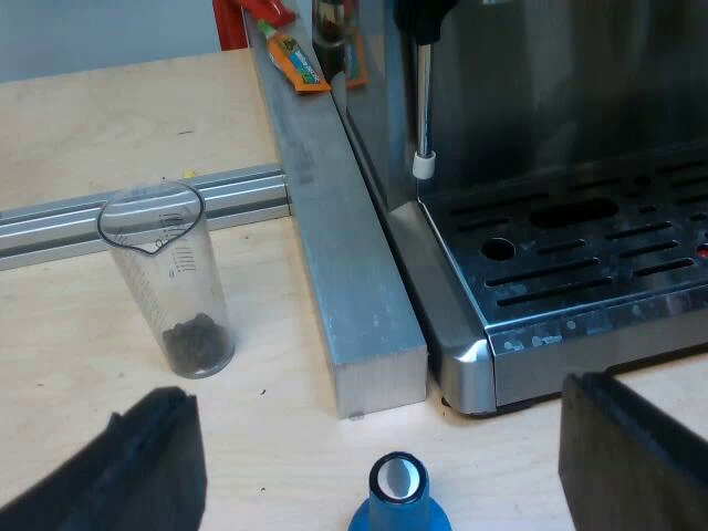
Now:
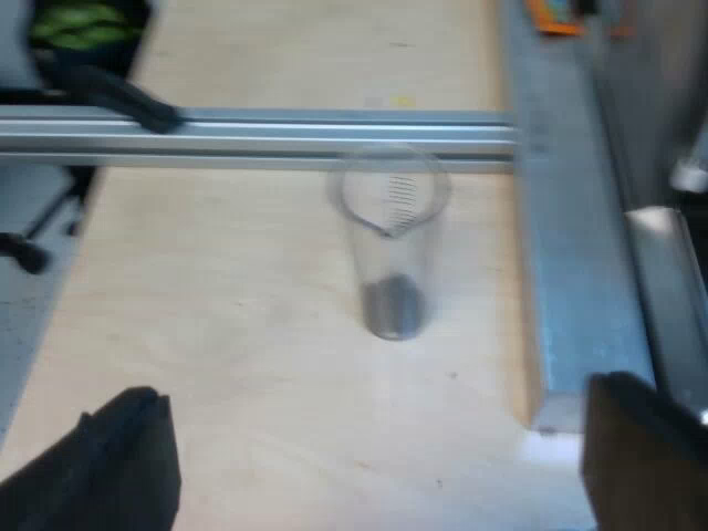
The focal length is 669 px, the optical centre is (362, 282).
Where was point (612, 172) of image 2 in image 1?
[364, 186]
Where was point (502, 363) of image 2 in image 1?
[308, 370]
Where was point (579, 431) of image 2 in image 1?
[383, 409]
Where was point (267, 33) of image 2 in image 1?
[49, 147]
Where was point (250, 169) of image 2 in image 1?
[42, 262]
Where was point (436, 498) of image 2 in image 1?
[261, 505]
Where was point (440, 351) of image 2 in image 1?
[249, 374]
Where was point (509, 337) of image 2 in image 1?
[311, 347]
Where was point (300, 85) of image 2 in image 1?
[86, 183]
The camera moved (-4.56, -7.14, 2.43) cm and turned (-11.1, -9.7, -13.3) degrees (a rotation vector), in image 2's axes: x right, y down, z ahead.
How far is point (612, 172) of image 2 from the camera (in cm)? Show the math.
Match in image 1: (364, 186)
Lens distortion: small
Without the rotation = (364, 186) rotated by (11.1, 9.7, 13.3) degrees = (520, 63)
Parallax in y = 63 - 172 = -109 px
Pixels from centre = 63 - 282 = -219 px
Depth = (focal length * move down - pixels from centre * move ahead) / parallax = (669 * (-7.14) - (-219) * 2.43) / (-109) = (-4776.66 - (-532.17)) / (-109) = -4244.49 / (-109) = 38.9 cm
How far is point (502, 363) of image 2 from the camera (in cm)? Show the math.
Match in image 1: (308, 370)
Lens distortion: small
Without the rotation = (308, 370) rotated by (11.1, 9.7, 13.3) degrees = (417, 239)
Parallax in y = 239 - 363 = -124 px
Pixels from centre = 239 - 282 = -43 px
Depth = (focal length * move down - pixels from centre * move ahead) / parallax = (669 * (-7.14) - (-43) * 2.43) / (-124) = (-4776.66 - (-104.49)) / (-124) = -4672.17 / (-124) = 37.7 cm
